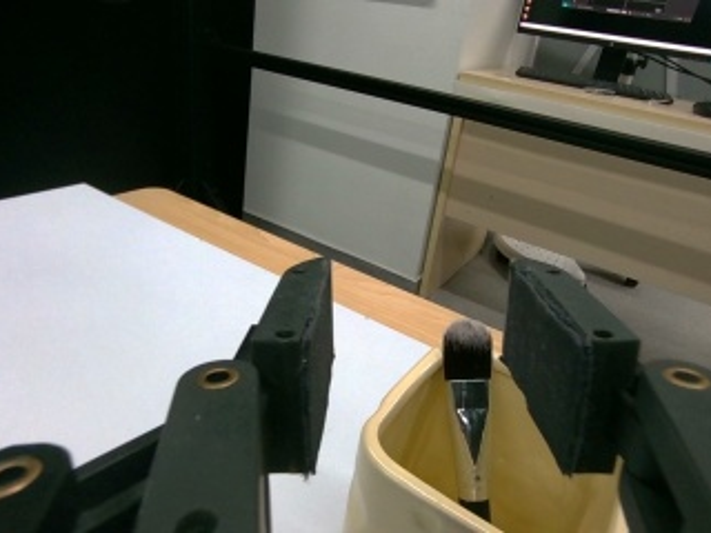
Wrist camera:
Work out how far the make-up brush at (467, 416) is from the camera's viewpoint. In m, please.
Its depth is about 0.19 m.

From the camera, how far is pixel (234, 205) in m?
The camera is 1.80 m from pixel (234, 205).

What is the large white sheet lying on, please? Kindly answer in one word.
Table

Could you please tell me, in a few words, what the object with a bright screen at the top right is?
A computer monitor

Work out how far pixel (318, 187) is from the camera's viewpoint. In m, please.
Approximately 1.71 m.

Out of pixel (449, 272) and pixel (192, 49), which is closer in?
That would be pixel (192, 49).

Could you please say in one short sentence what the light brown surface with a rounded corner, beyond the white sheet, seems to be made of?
It seems to be made of wood or a wood-effect material.

